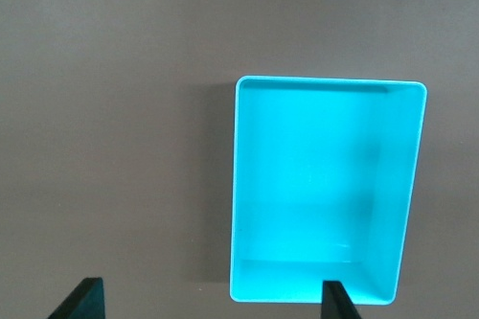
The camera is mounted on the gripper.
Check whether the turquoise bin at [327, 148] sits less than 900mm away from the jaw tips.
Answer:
yes
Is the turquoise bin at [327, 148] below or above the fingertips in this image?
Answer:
above
